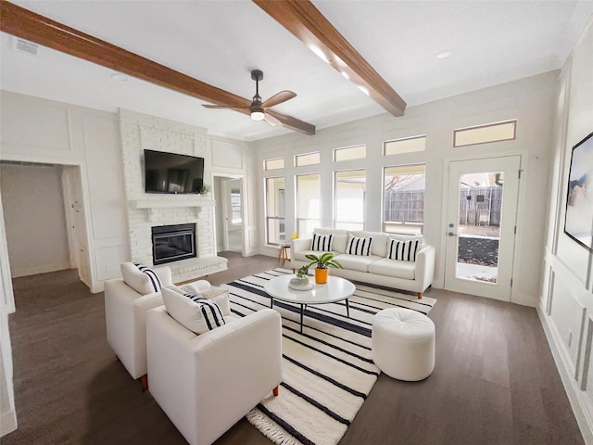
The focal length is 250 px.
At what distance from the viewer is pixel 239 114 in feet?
15.1

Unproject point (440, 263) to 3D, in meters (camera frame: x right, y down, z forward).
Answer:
(2.34, 0.67, 4.04)

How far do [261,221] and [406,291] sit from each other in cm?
400

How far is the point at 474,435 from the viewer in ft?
5.07

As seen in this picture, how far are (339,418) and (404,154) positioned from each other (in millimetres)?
3991

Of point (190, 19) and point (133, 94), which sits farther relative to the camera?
point (133, 94)

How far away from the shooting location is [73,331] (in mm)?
2828

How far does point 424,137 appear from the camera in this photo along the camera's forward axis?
163 inches

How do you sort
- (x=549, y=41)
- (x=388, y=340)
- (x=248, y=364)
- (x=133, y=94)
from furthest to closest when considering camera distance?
1. (x=133, y=94)
2. (x=549, y=41)
3. (x=388, y=340)
4. (x=248, y=364)

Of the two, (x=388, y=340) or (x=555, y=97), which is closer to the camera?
(x=388, y=340)

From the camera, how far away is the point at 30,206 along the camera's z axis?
196 inches

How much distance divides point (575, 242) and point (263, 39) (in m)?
3.29

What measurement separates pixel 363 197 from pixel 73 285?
18.1 ft

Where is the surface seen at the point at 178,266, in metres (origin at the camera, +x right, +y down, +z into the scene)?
(-2.19, 0.81, 4.61)

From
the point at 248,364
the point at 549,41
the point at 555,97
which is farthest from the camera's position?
the point at 555,97

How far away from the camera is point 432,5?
2.02 meters

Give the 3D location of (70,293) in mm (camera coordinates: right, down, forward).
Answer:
(-3599, 1131, 3971)

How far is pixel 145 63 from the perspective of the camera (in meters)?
2.77

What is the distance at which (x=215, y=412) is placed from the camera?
1.41m

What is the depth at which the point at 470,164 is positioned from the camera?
3.69 meters

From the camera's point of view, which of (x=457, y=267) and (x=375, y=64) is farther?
(x=457, y=267)

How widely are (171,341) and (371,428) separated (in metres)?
1.37

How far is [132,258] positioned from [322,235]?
349 centimetres
